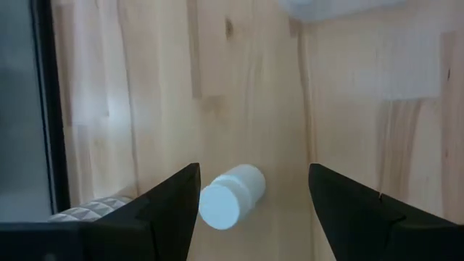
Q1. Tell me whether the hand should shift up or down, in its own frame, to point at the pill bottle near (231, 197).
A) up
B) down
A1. B

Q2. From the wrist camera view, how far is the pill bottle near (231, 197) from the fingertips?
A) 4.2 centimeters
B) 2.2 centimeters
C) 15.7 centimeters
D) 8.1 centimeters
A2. D

